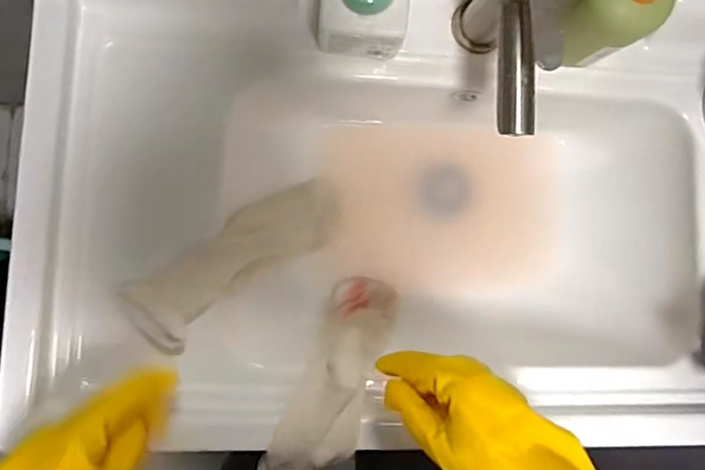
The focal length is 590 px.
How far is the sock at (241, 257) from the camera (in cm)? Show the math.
Endpoints: (136, 330), (335, 196)
Actual span ~ 23.7 cm
Span in pixels = sqrt((335 - 136)**2 + (330 - 196)**2) = 240 px
Depth = focal length * actual span / span in pixels = 590 * 23.7 / 240 = 58.3 cm
